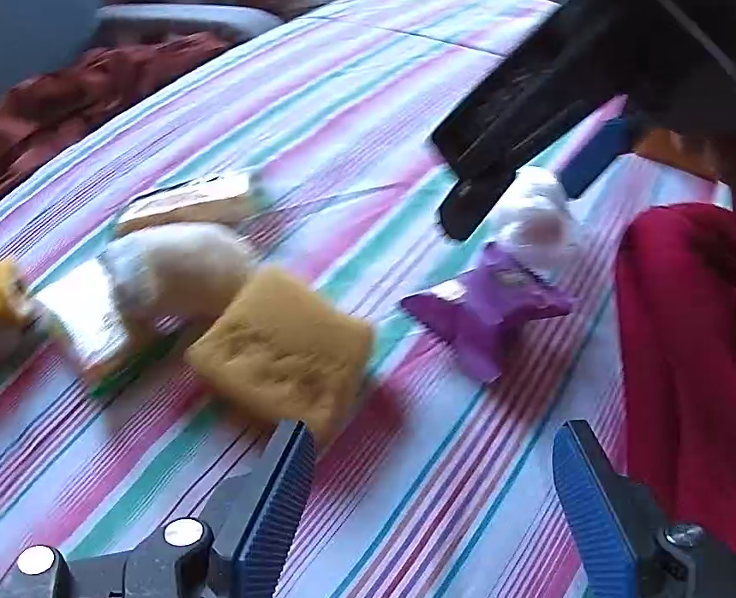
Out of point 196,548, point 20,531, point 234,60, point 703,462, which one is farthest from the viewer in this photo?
point 234,60

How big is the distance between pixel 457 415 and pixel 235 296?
122 millimetres

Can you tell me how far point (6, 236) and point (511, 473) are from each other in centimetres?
40.7

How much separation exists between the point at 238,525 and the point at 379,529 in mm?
125

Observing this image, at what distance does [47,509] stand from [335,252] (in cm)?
21.2

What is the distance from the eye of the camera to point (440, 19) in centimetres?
57.4

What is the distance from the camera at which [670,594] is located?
6.1 centimetres

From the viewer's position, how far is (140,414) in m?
0.239

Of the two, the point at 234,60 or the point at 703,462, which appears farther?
the point at 234,60

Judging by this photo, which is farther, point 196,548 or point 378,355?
point 378,355

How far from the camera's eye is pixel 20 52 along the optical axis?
28.68 inches

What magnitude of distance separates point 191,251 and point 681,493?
239 mm

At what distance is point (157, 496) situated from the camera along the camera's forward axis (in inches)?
8.19

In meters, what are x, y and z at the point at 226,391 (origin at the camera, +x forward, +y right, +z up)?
(0.214, -0.060, -0.039)

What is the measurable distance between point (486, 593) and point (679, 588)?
126mm

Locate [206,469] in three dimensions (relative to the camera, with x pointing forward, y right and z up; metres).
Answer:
(0.216, -0.072, -0.074)

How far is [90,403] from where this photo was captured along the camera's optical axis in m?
0.244

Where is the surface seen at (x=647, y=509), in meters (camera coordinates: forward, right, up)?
(0.076, 0.047, -0.037)

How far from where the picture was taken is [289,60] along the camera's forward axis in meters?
0.510

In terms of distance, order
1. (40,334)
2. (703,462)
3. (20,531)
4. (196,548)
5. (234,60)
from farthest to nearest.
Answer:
(234,60), (40,334), (20,531), (703,462), (196,548)

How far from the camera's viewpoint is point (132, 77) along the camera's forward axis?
635mm

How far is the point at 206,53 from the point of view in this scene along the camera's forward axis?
642 millimetres

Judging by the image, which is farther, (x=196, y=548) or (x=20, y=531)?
(x=20, y=531)
